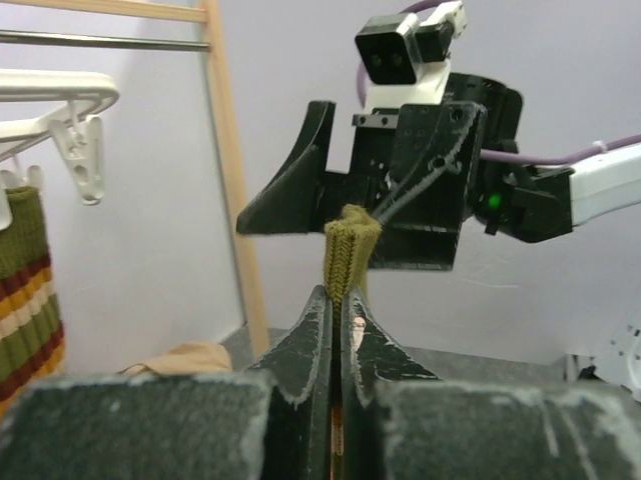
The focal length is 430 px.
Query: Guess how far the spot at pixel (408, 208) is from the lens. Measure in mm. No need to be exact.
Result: Around 240 mm.
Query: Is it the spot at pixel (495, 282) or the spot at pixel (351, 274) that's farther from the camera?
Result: The spot at pixel (495, 282).
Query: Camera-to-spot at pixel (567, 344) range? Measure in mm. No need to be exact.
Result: Around 780 mm.
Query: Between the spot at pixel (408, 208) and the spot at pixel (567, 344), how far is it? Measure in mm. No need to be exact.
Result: Around 713 mm.
